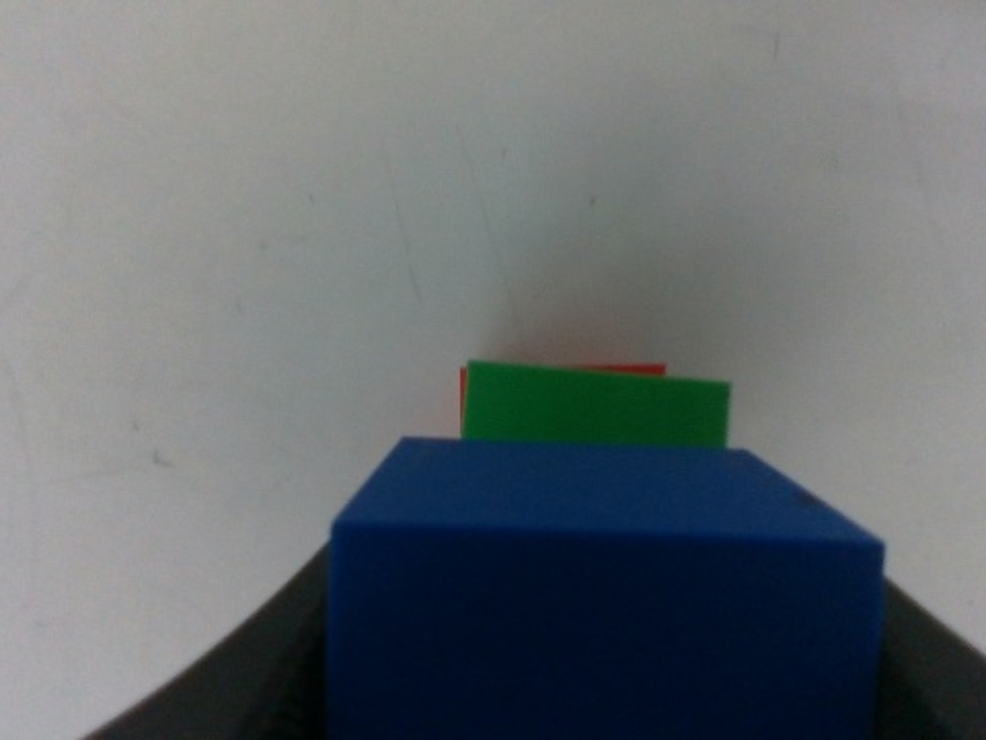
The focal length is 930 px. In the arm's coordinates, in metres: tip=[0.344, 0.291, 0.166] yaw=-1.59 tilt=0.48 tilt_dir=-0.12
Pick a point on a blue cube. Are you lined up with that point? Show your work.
Blue cube: pixel (604, 599)
Where the gripper would land: (565, 625)
Offset right in the image: about 0.002 m
Offset up in the image: about 0.006 m
Image right, in the arm's axes = (cos(yaw), sin(yaw)) = (cos(-1.59), sin(-1.59)) = (-0.019, -1.000)
Image up, in the arm's axes = (-sin(yaw), cos(yaw)) = (1.000, -0.019)
Move = offset right * image right + offset up * image up = 0.002 * (-0.019, -1.000) + 0.006 * (1.000, -0.019) = (0.006, -0.002) m
Goal = tip + move = (0.344, 0.291) + (0.006, -0.002) = (0.350, 0.289) m
Distance to move = sqrt(0.006^2 + (-0.002)^2) = 0.006 m
Lined up (within 0.02 m)? 0.006 < 0.02, so yes
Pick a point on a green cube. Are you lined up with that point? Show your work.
Green cube: pixel (594, 403)
Where the gripper would land: (565, 625)
Offset right in the image: about 0.011 m
Offset up in the image: about 0.034 m
Image right, in the arm's axes = (cos(yaw), sin(yaw)) = (cos(-1.59), sin(-1.59)) = (-0.019, -1.000)
Image up, in the arm's axes = (-sin(yaw), cos(yaw)) = (1.000, -0.019)
Move = offset right * image right + offset up * image up = 0.011 * (-0.019, -1.000) + 0.034 * (1.000, -0.019) = (0.034, -0.012) m
Goal = tip + move = (0.344, 0.291) + (0.034, -0.012) = (0.378, 0.279) m
Distance to move = sqrt(0.034^2 + (-0.012)^2) = 0.036 m
Lined up (within 0.02 m)? 0.036 >= 0.02, so no
